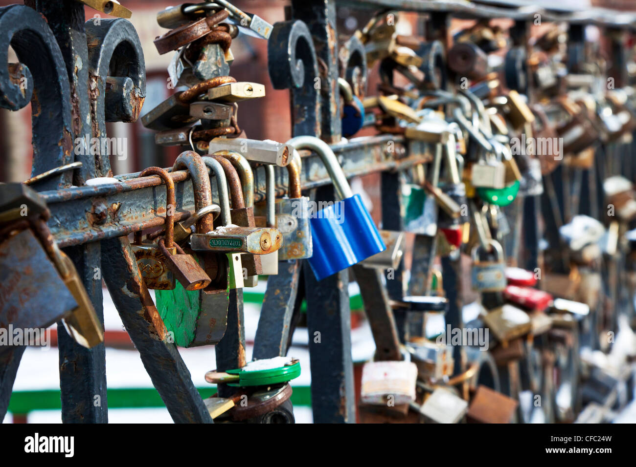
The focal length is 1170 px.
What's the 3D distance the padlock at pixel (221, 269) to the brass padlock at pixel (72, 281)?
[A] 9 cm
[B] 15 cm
[B] 15 cm
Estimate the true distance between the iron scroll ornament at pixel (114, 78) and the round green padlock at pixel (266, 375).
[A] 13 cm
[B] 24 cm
[B] 24 cm
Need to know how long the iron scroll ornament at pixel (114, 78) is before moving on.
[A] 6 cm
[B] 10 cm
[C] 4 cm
[B] 10 cm
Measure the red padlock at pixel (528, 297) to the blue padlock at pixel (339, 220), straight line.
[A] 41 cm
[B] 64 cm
[B] 64 cm
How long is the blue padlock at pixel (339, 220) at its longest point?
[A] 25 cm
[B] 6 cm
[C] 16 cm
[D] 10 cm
[D] 10 cm
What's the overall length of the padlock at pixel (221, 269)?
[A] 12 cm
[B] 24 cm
[A] 12 cm
